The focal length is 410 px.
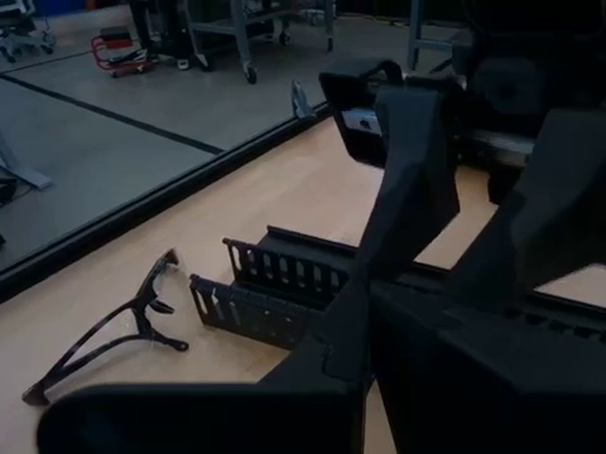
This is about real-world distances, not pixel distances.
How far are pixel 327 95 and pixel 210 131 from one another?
252.5 cm

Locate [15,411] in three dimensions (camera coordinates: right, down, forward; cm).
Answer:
(-18.3, 11.9, 27.3)

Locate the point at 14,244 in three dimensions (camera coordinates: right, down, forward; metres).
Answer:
(-1.227, 0.074, 1.825)

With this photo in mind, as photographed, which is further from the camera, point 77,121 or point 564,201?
point 77,121

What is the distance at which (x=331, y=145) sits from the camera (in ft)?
1.78

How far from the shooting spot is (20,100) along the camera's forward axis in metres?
3.35

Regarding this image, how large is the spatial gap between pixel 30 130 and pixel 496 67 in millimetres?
3348

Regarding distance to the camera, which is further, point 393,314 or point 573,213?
point 573,213

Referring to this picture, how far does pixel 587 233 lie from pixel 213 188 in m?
0.40

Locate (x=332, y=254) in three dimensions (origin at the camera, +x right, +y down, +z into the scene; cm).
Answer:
(2.7, 2.4, 36.3)

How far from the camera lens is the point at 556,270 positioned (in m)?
0.13

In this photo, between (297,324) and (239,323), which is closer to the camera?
(297,324)

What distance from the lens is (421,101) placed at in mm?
148

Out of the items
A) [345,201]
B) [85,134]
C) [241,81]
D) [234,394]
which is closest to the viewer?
[234,394]

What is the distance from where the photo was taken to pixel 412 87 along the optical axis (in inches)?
6.17

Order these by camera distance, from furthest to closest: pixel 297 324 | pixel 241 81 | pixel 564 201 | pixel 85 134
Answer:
pixel 241 81 > pixel 85 134 > pixel 297 324 > pixel 564 201

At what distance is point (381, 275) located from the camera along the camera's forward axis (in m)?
0.13

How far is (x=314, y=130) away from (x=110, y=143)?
236.3 centimetres

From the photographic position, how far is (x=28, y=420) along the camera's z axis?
0.27 metres

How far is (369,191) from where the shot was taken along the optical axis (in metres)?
0.45

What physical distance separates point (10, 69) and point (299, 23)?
9.738ft

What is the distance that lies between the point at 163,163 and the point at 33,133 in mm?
1142

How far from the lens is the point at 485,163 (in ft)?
0.54
